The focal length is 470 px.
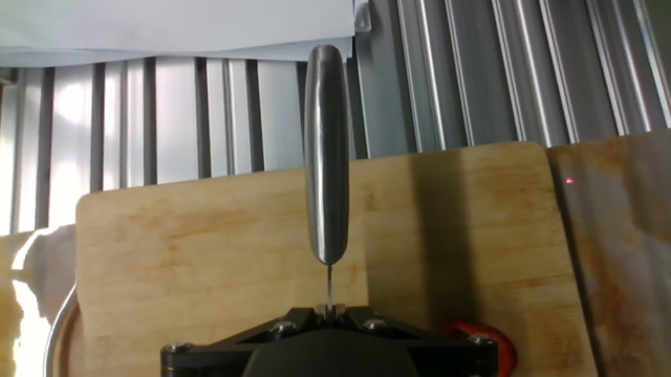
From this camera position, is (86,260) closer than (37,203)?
Yes

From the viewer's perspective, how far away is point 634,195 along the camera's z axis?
354 mm

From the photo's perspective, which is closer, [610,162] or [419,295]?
[419,295]

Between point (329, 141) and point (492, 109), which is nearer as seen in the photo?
point (329, 141)

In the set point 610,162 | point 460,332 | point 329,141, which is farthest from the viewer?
point 610,162

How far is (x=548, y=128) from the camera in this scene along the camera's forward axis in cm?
36.6

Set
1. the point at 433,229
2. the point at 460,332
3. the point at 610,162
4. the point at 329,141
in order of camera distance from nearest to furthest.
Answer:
1. the point at 329,141
2. the point at 460,332
3. the point at 433,229
4. the point at 610,162

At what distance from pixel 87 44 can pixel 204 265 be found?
19.7cm

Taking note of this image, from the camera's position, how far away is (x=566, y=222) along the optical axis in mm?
348

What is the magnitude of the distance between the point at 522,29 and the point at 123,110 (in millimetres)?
324

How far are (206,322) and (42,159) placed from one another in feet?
0.59

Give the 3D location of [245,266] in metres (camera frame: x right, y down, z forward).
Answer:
(-0.063, 0.056, 0.323)

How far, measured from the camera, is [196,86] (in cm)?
37.3

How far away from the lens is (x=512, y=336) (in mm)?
315

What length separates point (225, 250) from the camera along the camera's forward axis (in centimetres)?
32.5

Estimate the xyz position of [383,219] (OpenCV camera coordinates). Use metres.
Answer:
(0.031, 0.025, 0.331)

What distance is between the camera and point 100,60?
37.1 cm

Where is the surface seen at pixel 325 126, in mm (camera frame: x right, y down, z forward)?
(-5, -20, 166)

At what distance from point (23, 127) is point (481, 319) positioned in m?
0.37

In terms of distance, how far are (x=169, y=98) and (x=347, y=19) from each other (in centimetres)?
15.3

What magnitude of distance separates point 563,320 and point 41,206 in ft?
1.24

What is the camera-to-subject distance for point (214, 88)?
1.224 feet

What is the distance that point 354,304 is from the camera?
1.041 ft
